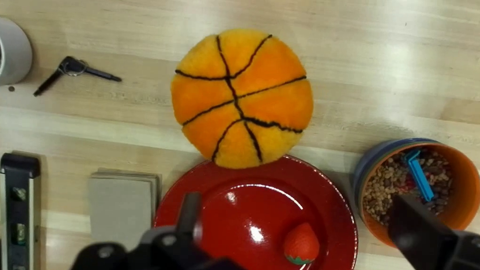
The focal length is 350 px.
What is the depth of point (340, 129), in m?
0.407
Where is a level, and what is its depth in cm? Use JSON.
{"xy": [20, 229], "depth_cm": 44.6}
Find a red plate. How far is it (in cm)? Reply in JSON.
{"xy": [234, 210], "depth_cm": 43.5}
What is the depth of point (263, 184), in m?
0.423
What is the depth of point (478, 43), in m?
0.375
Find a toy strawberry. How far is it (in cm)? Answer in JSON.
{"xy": [302, 244], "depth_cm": 41.5}
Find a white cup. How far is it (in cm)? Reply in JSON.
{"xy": [17, 50], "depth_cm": 36.4}
